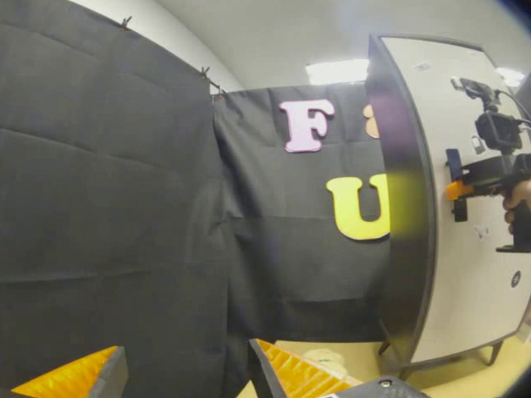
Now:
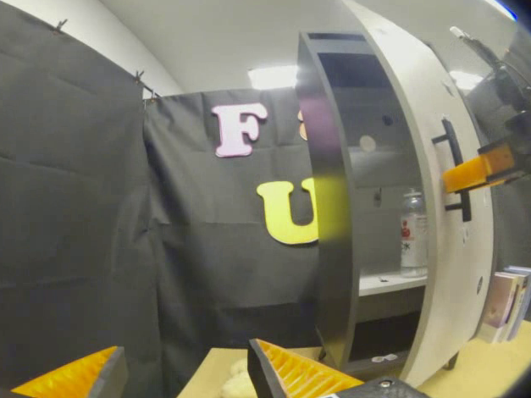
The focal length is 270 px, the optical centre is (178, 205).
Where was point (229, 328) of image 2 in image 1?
[293, 322]
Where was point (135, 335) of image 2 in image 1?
[203, 327]
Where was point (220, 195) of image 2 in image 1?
[291, 189]
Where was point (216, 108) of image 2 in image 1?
[284, 104]
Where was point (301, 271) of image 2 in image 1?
[368, 266]
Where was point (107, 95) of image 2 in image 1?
[177, 90]
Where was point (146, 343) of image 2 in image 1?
[213, 335]
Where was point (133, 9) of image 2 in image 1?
[187, 6]
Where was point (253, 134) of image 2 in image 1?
[322, 130]
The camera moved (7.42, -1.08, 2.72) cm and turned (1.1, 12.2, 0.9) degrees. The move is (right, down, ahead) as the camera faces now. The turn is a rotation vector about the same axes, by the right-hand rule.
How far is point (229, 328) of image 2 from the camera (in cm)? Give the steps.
In image 1: (293, 322)
Lens distortion: too large to triangulate
Estimated depth ≈ 109.6 cm
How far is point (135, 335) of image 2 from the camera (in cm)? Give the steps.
In image 1: (203, 327)
Lens distortion: too large to triangulate
Estimated depth ≈ 104.8 cm
